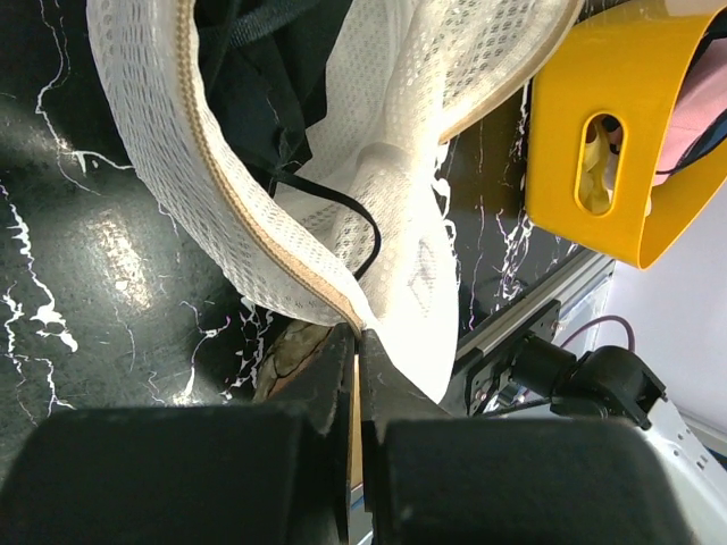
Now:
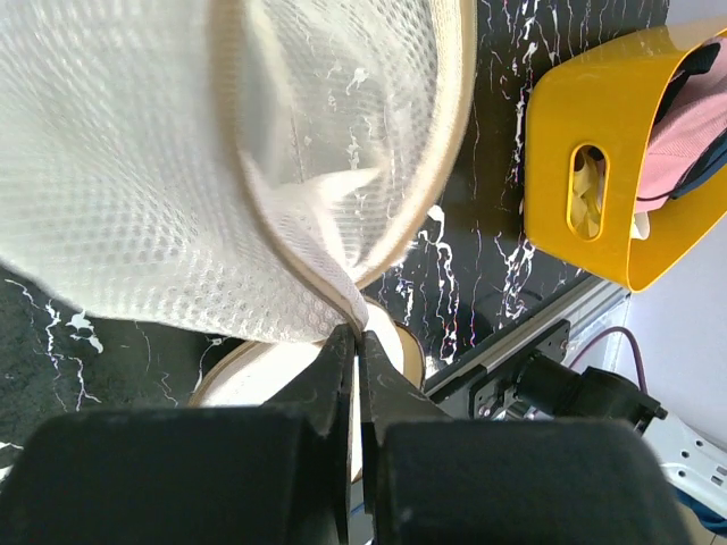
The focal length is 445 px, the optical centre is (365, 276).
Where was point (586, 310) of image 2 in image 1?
[574, 290]
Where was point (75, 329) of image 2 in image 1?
[42, 324]
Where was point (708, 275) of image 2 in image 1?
[689, 252]
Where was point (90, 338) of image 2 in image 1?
[61, 335]
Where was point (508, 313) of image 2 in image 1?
[505, 294]
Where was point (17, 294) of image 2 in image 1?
out of view
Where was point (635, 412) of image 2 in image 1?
[637, 393]
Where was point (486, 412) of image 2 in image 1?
[483, 397]
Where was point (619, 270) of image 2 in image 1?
[629, 245]
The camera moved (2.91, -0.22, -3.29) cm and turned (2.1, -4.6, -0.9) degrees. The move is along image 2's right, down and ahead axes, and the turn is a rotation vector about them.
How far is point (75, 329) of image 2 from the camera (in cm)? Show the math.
In image 1: (42, 324)
Lens distortion: small
Without the rotation = (42, 324) rotated by (-2.1, 4.6, 0.9) degrees = (92, 333)
Shift in x = 92 - 75 = 17 px
Pixels from centre = 92 - 365 = -273 px
Depth = (focal length * move right - pixels from centre * move ahead) / shift = (445 * 2.91 - (-273) * (-3.29)) / 17 = (1294.95 - 898.17) / 17 = 396.78 / 17 = 23.3 cm
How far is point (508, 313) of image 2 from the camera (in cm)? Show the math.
In image 1: (505, 294)
Lens distortion: small
Without the rotation = (505, 294) rotated by (-2.1, 4.6, 0.9) degrees = (545, 314)
Shift in x = 545 - 508 = 37 px
Pixels from centre = 545 - 365 = 180 px
Depth = (focal length * move right - pixels from centre * move ahead) / shift = (445 * 2.91 - 180 * (-3.29)) / 37 = (1294.95 - (-592.2)) / 37 = 1887.15 / 37 = 51.0 cm
